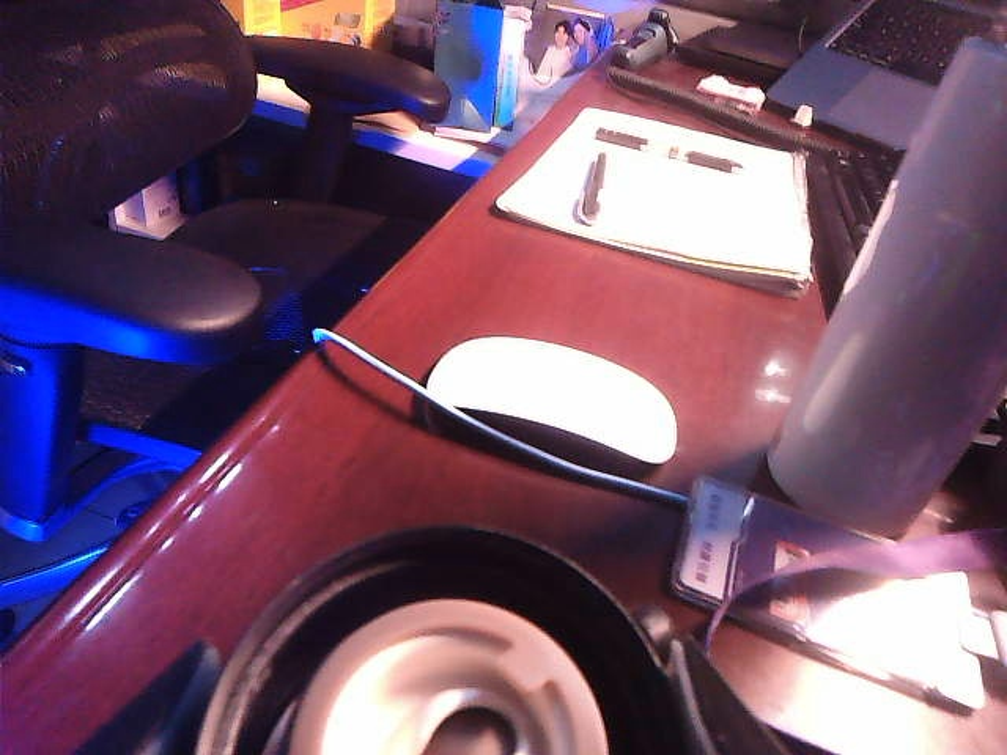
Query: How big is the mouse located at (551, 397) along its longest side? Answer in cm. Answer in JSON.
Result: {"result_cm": 11.4}
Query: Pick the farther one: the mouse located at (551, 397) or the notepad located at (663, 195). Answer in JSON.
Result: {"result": "notepad"}
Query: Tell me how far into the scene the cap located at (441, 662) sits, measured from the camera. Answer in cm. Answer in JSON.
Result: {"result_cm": 10.0}
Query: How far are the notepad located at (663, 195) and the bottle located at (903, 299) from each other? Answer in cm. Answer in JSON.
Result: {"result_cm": 33.5}
